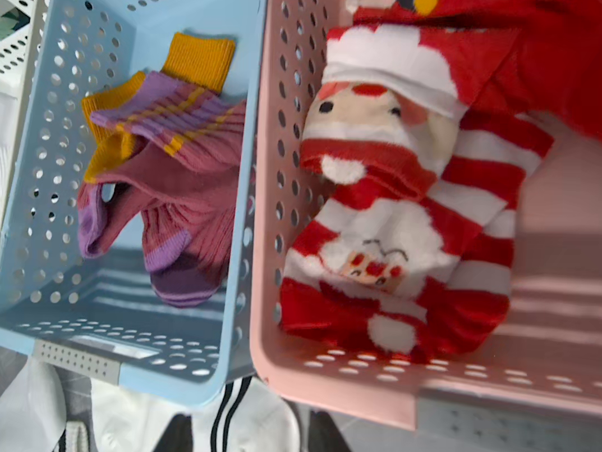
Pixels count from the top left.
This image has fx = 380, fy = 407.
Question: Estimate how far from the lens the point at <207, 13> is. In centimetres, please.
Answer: About 31.6 cm.

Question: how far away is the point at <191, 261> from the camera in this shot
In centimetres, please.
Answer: About 26.7 cm.

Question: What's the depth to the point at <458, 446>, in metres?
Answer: About 0.204 m.

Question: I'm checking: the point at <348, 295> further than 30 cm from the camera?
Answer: No.

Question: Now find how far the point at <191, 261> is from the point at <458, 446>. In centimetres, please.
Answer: About 18.5 cm.

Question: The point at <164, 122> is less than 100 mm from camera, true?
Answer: No.

